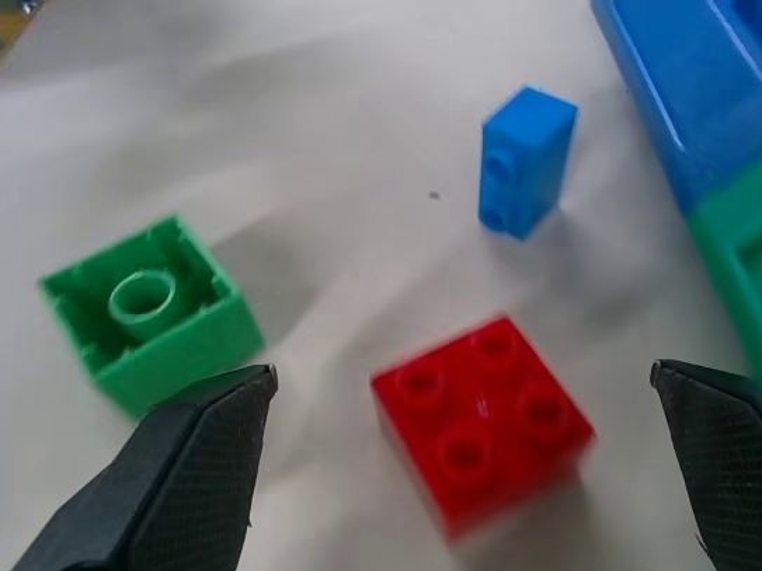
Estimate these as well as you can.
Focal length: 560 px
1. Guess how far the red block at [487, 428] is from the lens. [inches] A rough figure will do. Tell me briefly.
Looks like 4 inches.
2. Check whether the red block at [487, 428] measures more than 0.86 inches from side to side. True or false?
True
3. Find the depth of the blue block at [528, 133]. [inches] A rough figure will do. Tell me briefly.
Looks like 5 inches.
